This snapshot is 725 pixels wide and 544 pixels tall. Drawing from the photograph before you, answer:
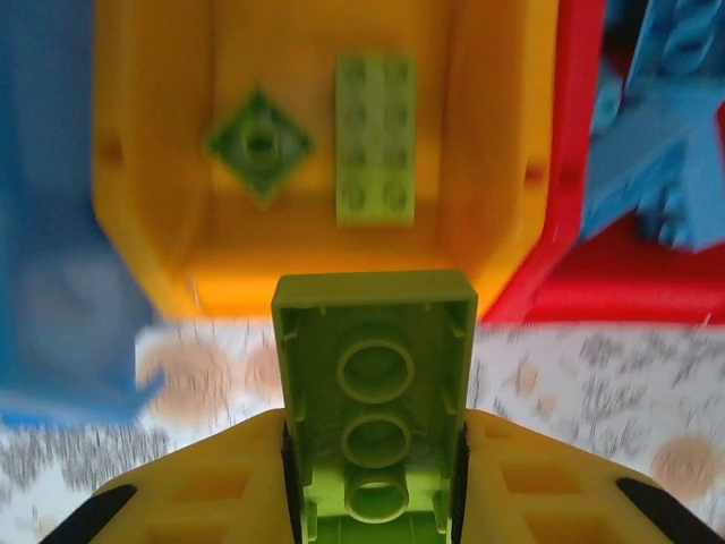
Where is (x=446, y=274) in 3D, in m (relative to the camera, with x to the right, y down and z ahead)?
(0.014, 0.000, 0.077)

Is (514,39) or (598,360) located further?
(598,360)

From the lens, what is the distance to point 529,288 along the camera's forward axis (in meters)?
0.151

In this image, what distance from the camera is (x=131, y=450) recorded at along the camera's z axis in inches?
7.82

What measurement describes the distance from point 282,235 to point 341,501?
4.80 inches

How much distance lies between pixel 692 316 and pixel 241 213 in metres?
0.195

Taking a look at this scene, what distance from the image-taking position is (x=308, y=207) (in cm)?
19.0

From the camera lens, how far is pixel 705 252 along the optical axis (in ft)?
0.616

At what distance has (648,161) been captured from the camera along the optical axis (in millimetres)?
155

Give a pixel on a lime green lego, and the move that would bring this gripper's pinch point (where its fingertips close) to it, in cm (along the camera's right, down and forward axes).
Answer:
[375,380], offset (0.0, -1.5, -1.4)

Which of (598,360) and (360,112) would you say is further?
(598,360)

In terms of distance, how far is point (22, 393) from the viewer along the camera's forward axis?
0.090 m

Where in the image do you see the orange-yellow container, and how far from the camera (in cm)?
(487, 170), 14.4 cm

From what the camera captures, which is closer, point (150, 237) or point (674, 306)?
point (150, 237)

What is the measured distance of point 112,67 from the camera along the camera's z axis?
4.22 inches

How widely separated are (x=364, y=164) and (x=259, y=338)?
90mm

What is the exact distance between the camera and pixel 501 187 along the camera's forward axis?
13.3 cm

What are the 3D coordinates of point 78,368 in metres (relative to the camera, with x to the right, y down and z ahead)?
(-0.073, 0.024, 0.111)

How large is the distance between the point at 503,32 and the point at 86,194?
5.02 inches
